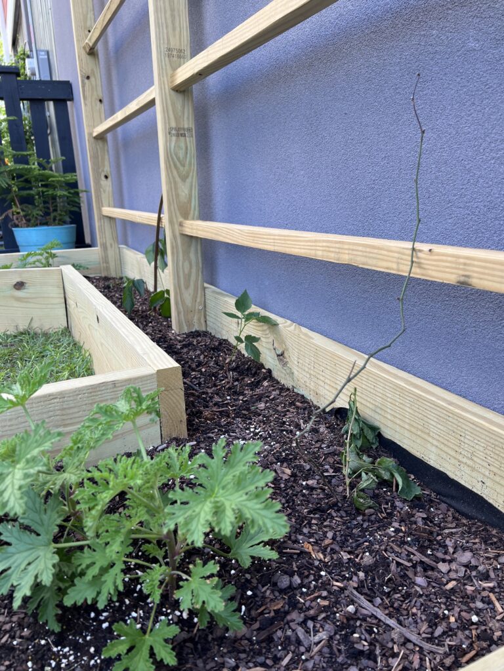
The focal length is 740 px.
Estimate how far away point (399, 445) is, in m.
1.447
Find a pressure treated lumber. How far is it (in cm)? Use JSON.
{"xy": [121, 346], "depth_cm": 171.3}
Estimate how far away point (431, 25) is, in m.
1.321
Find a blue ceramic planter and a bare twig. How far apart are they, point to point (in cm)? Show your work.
Blue ceramic planter: pixel (45, 236), depth ≈ 355.4 cm
Bare twig: pixel (401, 299), depth ≈ 132.4 cm
Difference across the image ≈ 133.1 cm
Depth difference = 355.4 − 132.4 = 223.0 cm
Straight-line distance = √(difference across the image² + depth difference²) = √(133.1² + 223.0²) = 259.7 cm
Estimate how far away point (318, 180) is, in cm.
167.3
